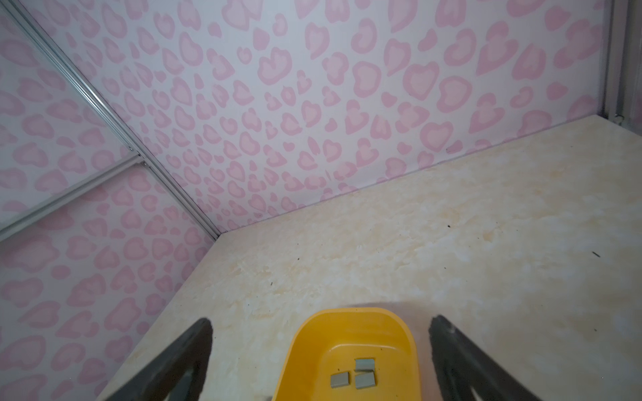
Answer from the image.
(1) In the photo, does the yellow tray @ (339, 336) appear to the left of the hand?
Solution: No
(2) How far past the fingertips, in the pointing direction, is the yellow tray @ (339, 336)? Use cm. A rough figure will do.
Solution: 15 cm along the approach axis.
